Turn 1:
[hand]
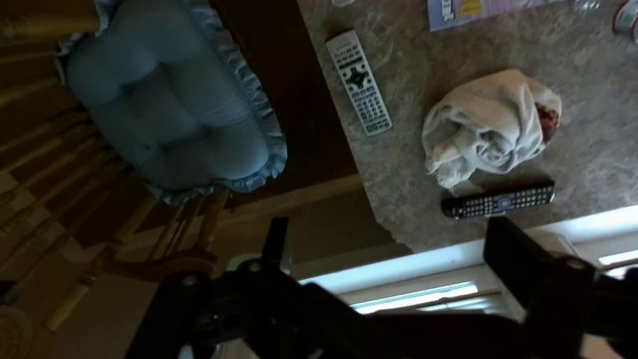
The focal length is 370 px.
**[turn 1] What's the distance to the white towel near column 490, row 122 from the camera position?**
23.6 inches.

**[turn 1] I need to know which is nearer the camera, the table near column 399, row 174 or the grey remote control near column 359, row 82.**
The grey remote control.

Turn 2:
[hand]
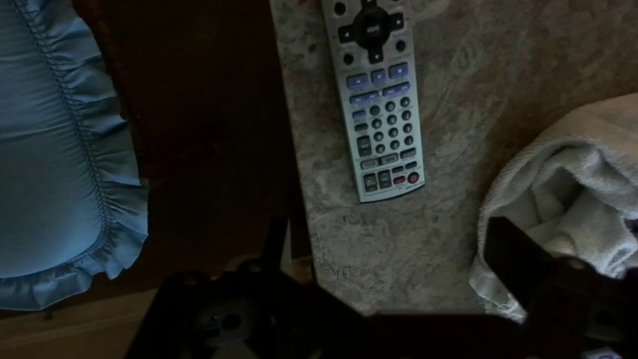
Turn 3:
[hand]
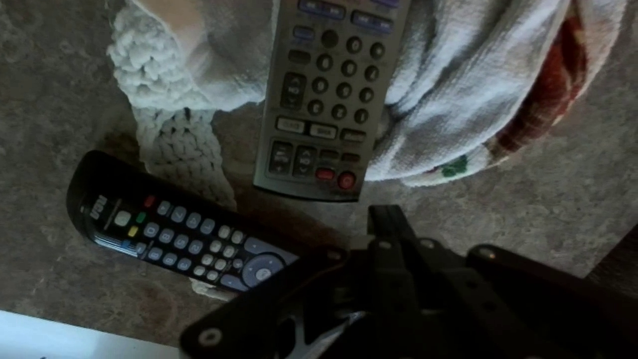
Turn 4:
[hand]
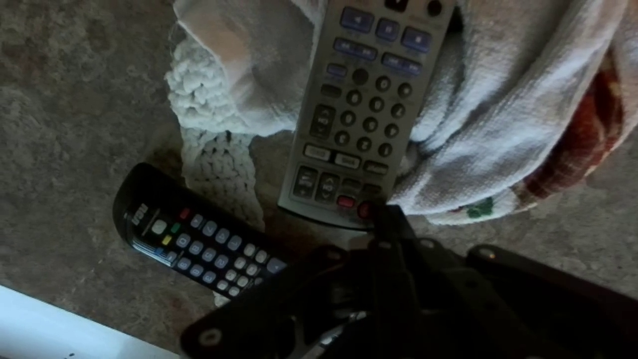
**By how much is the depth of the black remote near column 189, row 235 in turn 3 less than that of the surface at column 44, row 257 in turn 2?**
6.0 inches.

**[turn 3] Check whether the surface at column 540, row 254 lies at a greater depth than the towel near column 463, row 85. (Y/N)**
Y.

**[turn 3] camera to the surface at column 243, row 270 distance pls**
8.7 inches.

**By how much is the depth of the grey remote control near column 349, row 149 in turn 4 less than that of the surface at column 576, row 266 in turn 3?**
6.2 inches.

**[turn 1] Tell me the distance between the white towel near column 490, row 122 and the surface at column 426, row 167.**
6.1 inches.

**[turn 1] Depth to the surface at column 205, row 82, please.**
29.5 inches.

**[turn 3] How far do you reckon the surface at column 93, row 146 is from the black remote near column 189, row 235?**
2.9 inches.

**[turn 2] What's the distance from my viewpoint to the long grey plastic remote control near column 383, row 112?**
9.1 inches.

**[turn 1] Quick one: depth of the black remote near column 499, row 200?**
28.8 inches.

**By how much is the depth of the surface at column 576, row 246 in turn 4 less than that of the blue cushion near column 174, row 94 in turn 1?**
20.4 inches.

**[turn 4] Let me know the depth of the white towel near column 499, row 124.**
6.4 inches.

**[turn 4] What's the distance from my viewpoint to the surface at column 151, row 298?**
10.5 inches.

